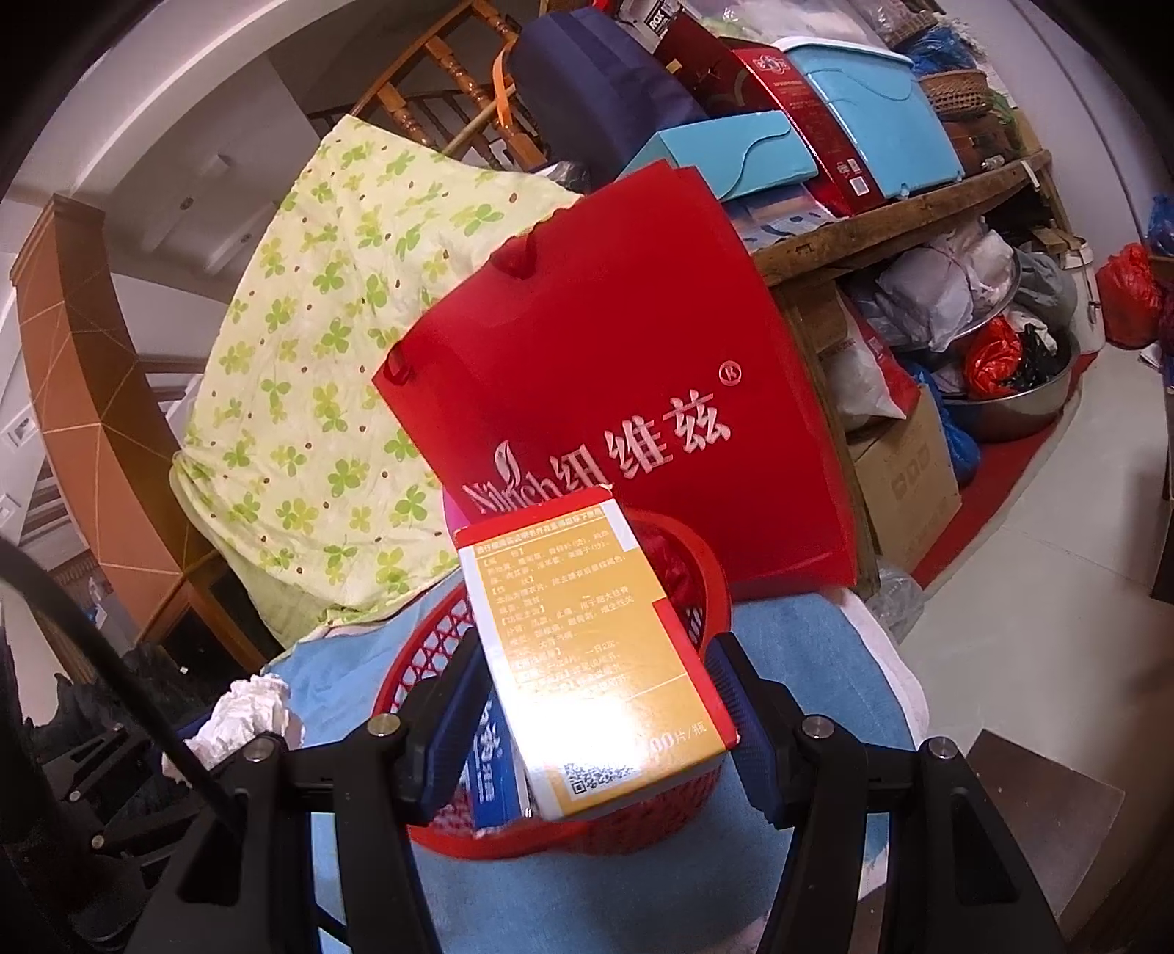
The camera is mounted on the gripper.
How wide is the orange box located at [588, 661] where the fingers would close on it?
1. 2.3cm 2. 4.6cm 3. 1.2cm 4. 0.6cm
2

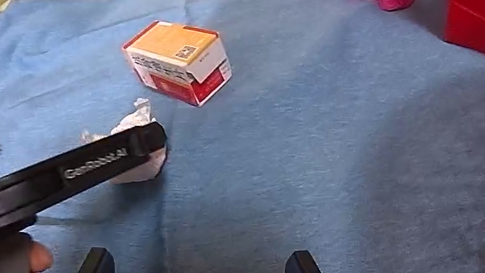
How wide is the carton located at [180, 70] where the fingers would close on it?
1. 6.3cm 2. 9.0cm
1

